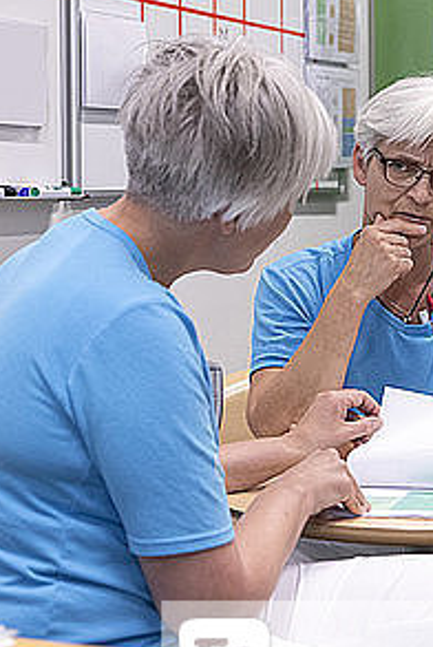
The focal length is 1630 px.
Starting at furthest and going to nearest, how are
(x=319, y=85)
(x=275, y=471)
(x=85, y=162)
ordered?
(x=319, y=85) → (x=85, y=162) → (x=275, y=471)

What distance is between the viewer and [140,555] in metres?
1.43

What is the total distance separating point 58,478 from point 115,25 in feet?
5.75

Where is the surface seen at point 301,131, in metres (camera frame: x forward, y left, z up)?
(1.58, -0.08, 0.19)

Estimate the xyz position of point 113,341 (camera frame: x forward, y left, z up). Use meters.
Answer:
(1.42, 0.09, -0.02)

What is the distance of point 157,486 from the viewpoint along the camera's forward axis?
140cm

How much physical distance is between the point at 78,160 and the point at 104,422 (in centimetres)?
164

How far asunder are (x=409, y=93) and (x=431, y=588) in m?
0.91

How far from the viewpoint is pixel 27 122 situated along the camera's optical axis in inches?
111

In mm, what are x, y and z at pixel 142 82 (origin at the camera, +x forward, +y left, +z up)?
(1628, 75, 242)

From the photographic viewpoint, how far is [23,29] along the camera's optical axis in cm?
276

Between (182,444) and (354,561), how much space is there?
637 mm

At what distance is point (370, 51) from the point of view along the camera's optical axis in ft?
14.3

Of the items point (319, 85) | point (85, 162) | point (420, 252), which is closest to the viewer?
point (420, 252)

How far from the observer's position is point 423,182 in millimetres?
2474

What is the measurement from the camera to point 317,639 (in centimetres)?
189

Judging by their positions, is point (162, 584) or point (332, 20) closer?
point (162, 584)

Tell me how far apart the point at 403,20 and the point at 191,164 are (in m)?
2.87

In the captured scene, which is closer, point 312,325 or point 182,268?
point 182,268

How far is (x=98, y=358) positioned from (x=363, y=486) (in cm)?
78

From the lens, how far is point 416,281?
8.25ft

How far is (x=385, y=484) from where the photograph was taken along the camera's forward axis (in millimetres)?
2131

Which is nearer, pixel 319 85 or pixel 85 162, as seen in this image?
pixel 85 162
